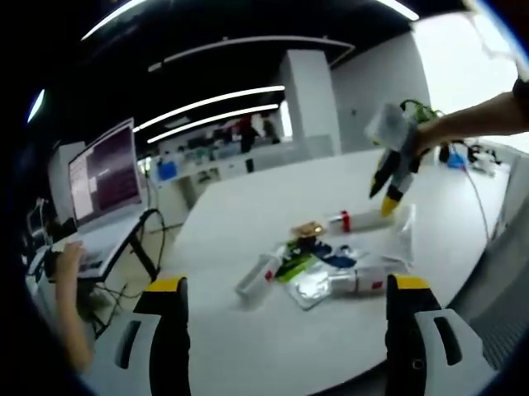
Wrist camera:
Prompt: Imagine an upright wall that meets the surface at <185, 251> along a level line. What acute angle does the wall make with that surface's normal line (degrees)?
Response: ~0°

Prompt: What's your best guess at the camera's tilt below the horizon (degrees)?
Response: ~19°

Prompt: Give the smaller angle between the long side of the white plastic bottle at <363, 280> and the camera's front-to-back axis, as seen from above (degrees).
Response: ~67°

